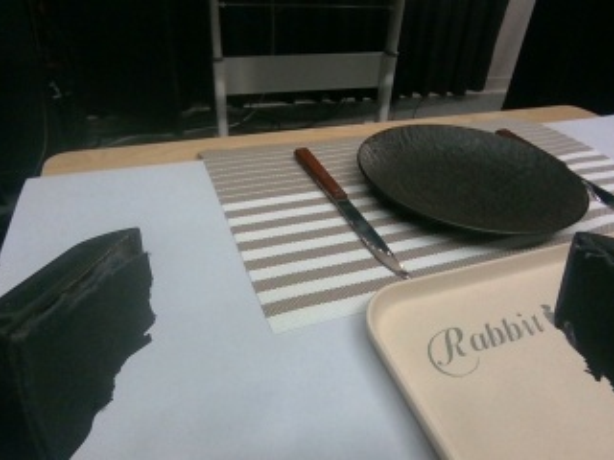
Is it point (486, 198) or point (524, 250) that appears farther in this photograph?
point (486, 198)

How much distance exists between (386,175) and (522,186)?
0.431ft

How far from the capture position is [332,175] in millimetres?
412

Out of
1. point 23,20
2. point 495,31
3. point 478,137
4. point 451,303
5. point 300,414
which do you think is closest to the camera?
point 300,414

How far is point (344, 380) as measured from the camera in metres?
0.23

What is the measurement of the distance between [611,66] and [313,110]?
137.9 cm

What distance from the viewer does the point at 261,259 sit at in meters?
0.31

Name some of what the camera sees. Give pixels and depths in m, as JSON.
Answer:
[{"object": "knife", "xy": [348, 209], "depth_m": 0.356}]

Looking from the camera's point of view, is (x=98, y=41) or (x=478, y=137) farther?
(x=98, y=41)

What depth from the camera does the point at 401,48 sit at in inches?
90.44

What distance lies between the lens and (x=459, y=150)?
0.45m

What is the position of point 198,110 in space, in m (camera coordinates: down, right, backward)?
(-0.611, -0.551, -2.130)

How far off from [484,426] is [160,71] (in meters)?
1.66

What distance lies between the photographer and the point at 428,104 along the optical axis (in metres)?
2.44

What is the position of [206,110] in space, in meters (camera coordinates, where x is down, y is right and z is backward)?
(-0.612, -0.513, -2.134)

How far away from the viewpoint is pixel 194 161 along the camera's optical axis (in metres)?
0.43

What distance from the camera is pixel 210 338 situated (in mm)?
246

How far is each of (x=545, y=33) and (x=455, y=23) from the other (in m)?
1.09
